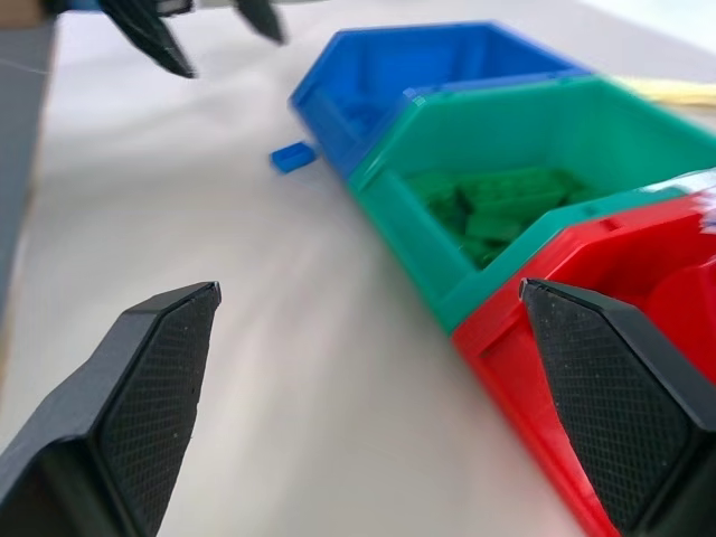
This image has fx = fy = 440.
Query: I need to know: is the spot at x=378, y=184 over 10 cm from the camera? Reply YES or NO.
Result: YES
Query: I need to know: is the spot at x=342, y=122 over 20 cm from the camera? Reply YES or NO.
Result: YES
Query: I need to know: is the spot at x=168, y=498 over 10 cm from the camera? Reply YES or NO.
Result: NO
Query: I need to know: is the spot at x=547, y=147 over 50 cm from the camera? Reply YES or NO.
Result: NO
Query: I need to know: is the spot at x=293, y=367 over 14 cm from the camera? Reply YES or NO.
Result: YES
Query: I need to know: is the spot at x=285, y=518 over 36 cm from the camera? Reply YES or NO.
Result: NO
